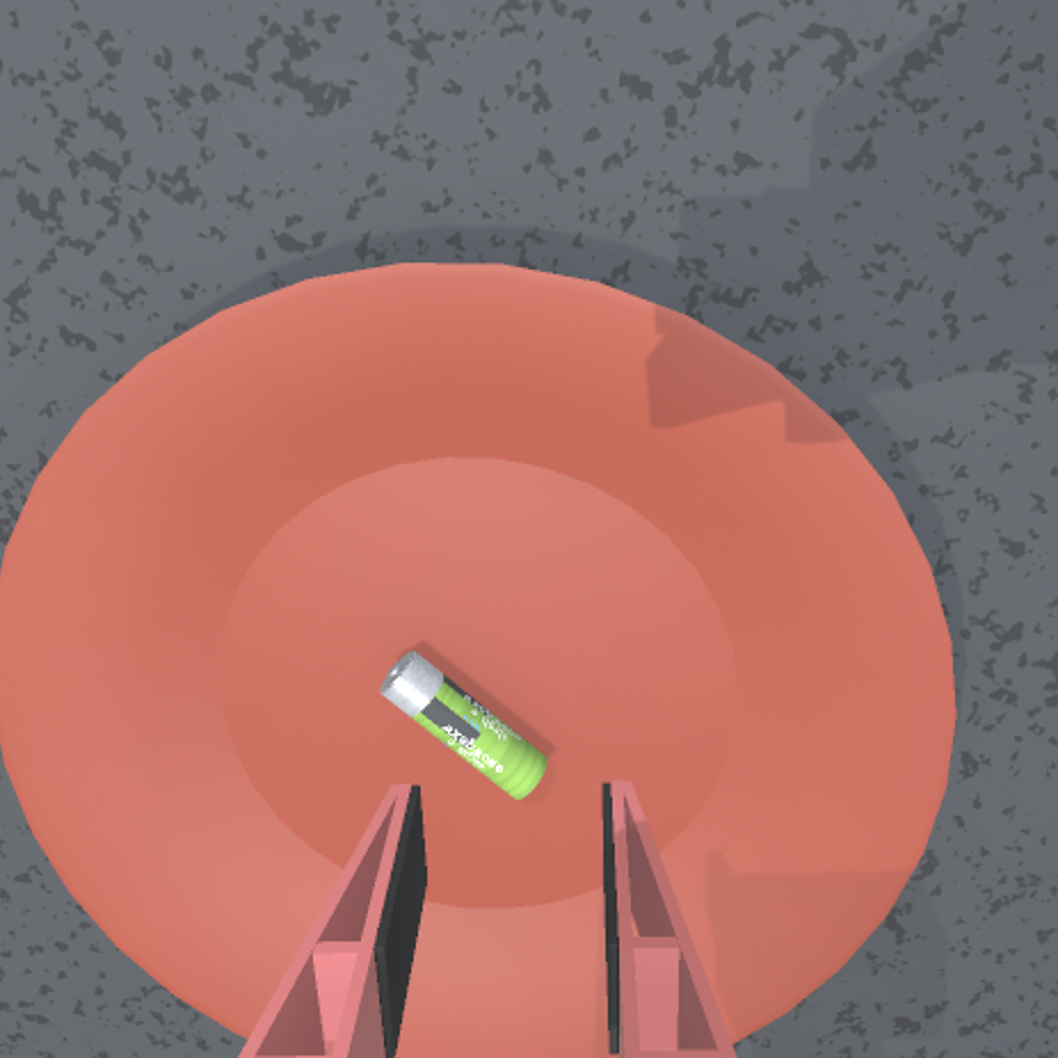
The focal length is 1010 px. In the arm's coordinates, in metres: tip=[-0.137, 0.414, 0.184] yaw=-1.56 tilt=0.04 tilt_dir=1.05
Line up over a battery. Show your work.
Battery: pixel (465, 725)
Where the gripper would land: (562, 468)
Error right in the picture: about -0.027 m
Error up in the picture: about -0.071 m
Picture right, in the arm's axes = (cos(yaw), sin(yaw)) = (cos(-1.56), sin(-1.56)) = (0.011, -1.000)
Picture up, in the arm's axes = (-sin(yaw), cos(yaw)) = (1.000, 0.011)
Move = error right * picture right + error up * picture up = -0.027 * (0.011, -1.000) + (-0.071) * (1.000, 0.011) = (-0.071, 0.026) m
Target = tip + move = (-0.137, 0.414) + (-0.071, 0.026) = (-0.208, 0.440) m
Distance to move = sqrt((-0.071)^2 + 0.026^2) = 0.076 m
Lined up already (within 0.02 m)? 0.076 >= 0.02, so no
